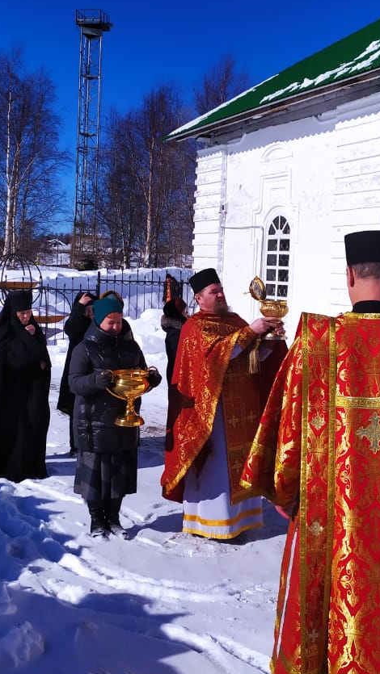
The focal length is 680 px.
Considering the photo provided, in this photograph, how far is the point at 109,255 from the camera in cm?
3249

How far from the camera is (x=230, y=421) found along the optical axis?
4.86 m

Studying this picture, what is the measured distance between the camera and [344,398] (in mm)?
2397

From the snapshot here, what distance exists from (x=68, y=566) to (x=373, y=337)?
2811mm

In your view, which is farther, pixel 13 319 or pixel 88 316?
pixel 88 316

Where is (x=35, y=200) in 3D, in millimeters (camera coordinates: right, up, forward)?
(-6255, 5533, 27363)

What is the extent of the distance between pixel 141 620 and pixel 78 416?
1.55 meters

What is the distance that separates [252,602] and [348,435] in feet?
6.24

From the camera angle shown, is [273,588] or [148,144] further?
[148,144]

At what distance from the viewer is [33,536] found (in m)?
4.80

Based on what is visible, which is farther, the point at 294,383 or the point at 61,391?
the point at 61,391

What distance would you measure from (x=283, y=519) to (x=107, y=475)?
157 centimetres

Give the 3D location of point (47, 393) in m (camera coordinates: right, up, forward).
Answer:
(-1.23, -0.49, 5.88)

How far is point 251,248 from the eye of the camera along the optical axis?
1365 centimetres

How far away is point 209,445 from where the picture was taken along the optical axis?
4.84 metres

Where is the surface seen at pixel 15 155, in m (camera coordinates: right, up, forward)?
(-6.63, 6.93, 25.74)

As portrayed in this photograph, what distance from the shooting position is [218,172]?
14.5m

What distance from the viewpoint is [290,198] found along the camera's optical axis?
41.0ft

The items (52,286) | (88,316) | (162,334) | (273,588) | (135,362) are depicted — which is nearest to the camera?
(273,588)

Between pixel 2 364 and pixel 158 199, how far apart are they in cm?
2704

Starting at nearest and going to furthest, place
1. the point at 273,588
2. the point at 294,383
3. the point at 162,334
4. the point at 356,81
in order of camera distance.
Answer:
the point at 294,383 < the point at 273,588 < the point at 356,81 < the point at 162,334

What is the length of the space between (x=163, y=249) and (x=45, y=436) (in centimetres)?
2816

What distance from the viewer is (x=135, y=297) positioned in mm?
20572
